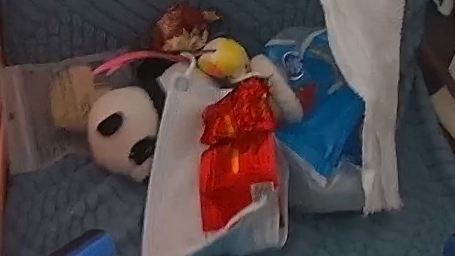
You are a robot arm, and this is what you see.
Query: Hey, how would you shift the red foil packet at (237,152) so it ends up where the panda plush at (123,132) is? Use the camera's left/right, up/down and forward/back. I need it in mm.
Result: 76 millimetres left, 13 millimetres up, 1 millimetre forward.
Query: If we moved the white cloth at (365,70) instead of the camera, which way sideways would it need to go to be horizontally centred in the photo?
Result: Left.
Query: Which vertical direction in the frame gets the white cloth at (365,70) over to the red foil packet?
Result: Down.
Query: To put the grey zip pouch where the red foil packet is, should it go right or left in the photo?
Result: Right.
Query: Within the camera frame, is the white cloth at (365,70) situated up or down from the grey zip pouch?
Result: Up.
